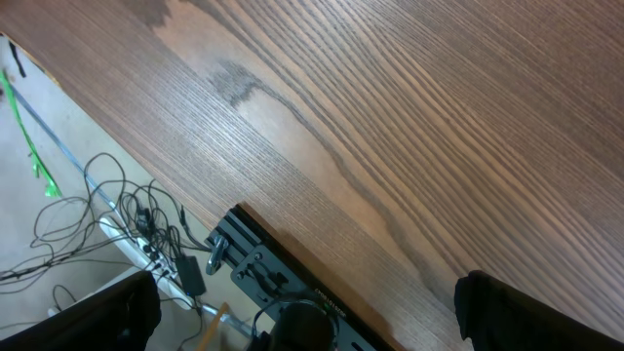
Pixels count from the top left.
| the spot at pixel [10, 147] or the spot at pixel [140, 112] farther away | spot at pixel [10, 147] |
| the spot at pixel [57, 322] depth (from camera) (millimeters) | 63 |
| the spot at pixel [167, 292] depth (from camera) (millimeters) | 1686 |
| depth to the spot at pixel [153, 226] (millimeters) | 1579 |
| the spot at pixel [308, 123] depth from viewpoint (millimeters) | 313 |
